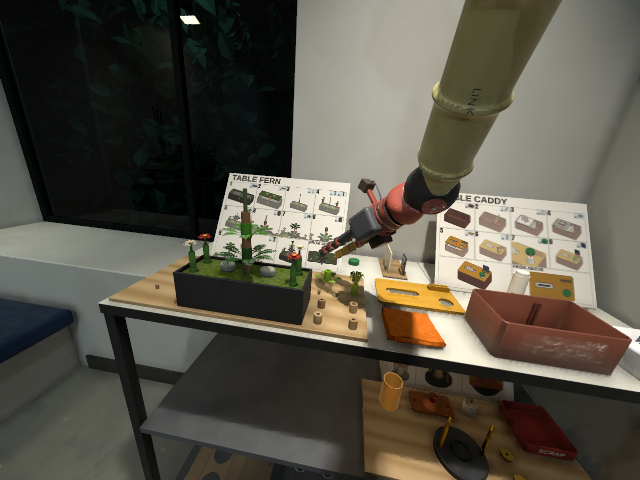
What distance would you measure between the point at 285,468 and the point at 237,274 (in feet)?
2.723

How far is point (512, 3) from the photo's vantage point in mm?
173

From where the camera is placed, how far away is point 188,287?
477 mm

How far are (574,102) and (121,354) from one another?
1.364 metres

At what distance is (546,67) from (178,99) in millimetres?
1585

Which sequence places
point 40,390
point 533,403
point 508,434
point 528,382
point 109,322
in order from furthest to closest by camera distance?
point 40,390 > point 533,403 > point 508,434 > point 109,322 > point 528,382

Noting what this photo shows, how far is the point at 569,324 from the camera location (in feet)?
1.633

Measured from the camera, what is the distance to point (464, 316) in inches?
21.26

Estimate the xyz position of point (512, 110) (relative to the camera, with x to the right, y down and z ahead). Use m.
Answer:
(0.569, -0.383, 0.689)

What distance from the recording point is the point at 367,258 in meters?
0.862

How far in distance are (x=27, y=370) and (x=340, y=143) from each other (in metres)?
1.736

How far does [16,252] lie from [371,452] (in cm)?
184.1

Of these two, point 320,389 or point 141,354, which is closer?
point 320,389

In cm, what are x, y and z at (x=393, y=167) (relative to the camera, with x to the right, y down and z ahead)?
(24.6, -24.3, 78.1)

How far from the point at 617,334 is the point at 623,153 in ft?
1.844

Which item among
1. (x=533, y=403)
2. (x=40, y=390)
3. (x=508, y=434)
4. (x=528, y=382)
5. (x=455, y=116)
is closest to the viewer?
(x=455, y=116)

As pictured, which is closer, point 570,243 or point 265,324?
point 265,324

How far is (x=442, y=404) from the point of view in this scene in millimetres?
723

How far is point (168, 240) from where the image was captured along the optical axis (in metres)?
1.506

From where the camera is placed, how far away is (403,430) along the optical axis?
0.652 m

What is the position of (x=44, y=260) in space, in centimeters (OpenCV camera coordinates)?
(-133.4, 9.9, 112.9)

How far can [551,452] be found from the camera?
60.7cm

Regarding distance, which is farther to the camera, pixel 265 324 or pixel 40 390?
pixel 40 390
